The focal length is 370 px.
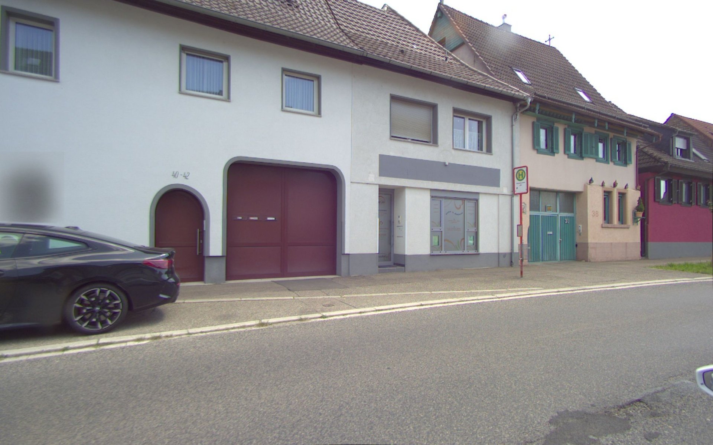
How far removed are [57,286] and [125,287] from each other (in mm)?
726

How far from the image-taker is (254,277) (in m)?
9.51

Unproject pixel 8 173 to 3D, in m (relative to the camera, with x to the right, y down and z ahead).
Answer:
(-7.19, -1.02, 7.49)

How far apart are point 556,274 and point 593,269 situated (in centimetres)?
228

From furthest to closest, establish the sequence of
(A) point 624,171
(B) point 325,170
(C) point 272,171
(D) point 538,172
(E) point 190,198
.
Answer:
1. (A) point 624,171
2. (D) point 538,172
3. (B) point 325,170
4. (C) point 272,171
5. (E) point 190,198

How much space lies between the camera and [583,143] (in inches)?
628

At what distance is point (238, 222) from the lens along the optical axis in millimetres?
9397

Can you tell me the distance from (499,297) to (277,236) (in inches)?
226

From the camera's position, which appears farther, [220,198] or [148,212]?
[220,198]

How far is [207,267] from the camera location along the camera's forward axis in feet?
28.9

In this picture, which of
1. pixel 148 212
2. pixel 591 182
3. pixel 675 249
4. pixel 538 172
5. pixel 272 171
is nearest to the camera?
pixel 148 212

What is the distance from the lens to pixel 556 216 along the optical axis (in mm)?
15802

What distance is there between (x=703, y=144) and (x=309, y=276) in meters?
31.0

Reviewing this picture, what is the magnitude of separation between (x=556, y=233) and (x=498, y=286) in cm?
884

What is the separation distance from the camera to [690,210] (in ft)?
66.5

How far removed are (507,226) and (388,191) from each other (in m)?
4.92

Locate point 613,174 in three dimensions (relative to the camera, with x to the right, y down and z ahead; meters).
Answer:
(12.04, -2.32, 17.29)

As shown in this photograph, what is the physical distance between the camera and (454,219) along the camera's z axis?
12.6 metres

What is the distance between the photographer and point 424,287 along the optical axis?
8430 millimetres

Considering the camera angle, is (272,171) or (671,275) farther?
(671,275)

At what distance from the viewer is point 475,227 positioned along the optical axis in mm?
12949

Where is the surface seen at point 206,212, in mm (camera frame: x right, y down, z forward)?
(-3647, -297, 8737)

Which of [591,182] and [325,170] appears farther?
[591,182]
